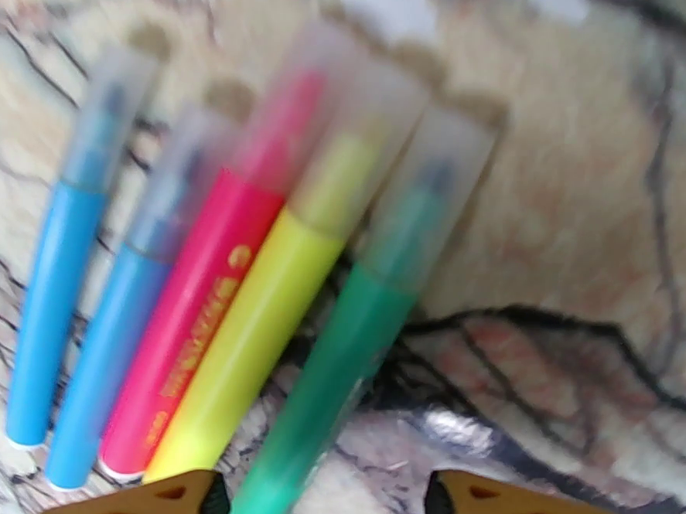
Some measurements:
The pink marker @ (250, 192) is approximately 1.5 cm in width.
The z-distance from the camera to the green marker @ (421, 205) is 10.3 cm.
